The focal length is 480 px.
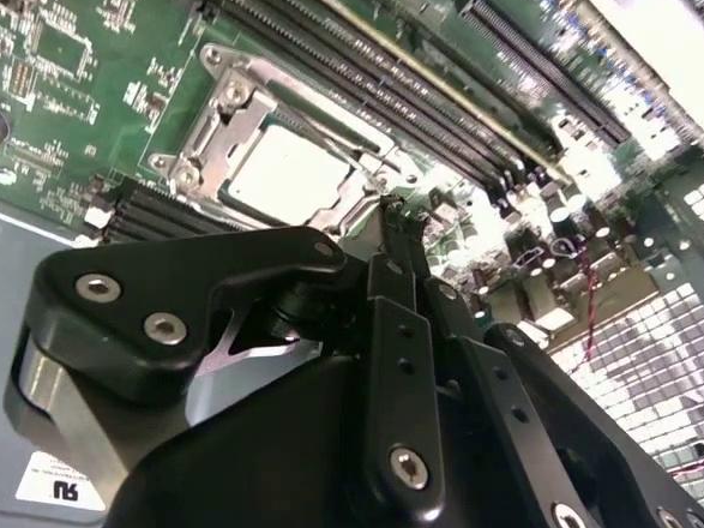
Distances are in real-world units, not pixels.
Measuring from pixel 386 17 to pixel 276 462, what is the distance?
0.133m

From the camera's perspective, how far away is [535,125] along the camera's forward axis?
18.3 cm

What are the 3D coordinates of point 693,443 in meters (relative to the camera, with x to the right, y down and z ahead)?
(0.137, 0.072, 0.188)

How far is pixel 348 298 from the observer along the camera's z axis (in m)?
0.115

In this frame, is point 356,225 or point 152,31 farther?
point 356,225

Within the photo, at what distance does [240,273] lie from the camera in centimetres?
9.4

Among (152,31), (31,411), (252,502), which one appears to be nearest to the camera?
(252,502)

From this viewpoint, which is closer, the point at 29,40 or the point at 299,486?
the point at 299,486

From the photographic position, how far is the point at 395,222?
15.2 cm

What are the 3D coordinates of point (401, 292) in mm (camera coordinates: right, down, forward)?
(12, 7, 114)

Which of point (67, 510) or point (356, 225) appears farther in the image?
point (356, 225)

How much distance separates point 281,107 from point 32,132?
4.07 inches

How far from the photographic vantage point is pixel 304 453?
0.226 feet

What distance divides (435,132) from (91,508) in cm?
19.4

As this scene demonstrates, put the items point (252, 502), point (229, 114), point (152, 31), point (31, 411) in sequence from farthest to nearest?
point (229, 114) > point (152, 31) > point (31, 411) > point (252, 502)

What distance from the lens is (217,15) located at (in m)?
0.153

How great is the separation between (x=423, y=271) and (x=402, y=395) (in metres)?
0.063

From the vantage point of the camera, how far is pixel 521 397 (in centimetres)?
8.8

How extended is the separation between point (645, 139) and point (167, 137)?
20.0 cm

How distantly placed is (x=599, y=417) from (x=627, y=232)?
0.161 m

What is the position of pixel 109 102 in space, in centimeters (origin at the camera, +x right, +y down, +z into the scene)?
(-9.4, -6.2, 18.2)

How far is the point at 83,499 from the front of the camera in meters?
0.175

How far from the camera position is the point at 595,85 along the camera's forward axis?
0.179 meters
